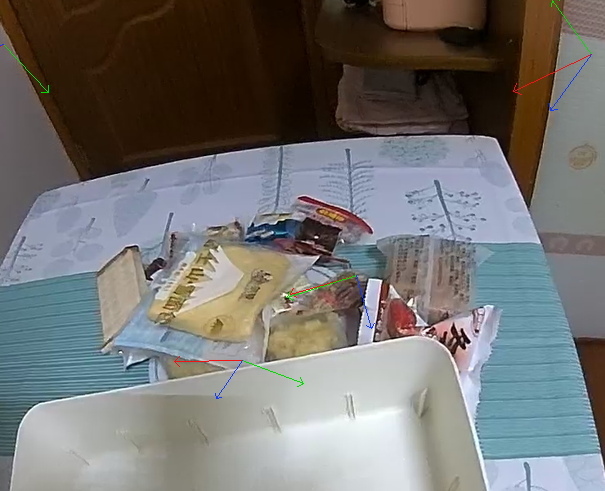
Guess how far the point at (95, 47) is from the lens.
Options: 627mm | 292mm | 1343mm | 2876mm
1343mm
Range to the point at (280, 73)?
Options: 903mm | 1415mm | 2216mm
1415mm
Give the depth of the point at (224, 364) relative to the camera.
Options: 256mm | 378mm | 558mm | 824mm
378mm
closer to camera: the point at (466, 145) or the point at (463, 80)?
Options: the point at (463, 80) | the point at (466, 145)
the point at (466, 145)
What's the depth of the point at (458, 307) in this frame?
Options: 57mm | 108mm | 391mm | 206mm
391mm
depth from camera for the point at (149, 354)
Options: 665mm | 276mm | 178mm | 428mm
428mm
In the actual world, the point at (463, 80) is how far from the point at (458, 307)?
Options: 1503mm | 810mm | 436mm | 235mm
810mm
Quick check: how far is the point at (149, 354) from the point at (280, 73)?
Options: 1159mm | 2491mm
1159mm
